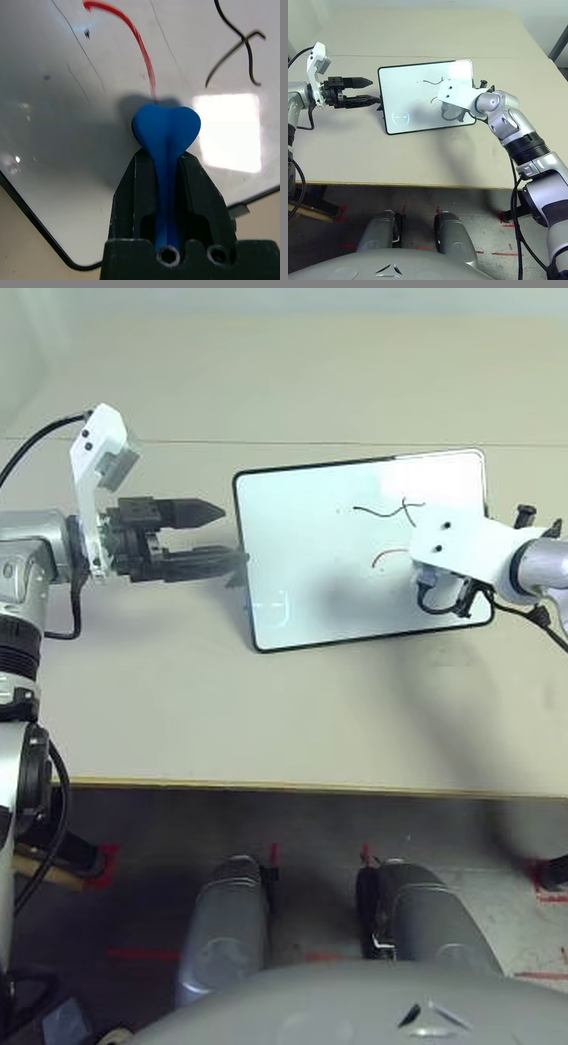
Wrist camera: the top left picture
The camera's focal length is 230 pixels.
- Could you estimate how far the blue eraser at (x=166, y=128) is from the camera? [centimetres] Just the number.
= 11.3
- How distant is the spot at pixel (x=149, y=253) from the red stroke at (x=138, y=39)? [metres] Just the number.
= 0.101
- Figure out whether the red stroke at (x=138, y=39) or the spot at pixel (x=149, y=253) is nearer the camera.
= spot at pixel (x=149, y=253)
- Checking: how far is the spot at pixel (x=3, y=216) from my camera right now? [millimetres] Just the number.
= 131
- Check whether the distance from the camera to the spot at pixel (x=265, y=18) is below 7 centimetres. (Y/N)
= N
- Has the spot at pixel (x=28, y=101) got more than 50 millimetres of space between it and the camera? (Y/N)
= Y
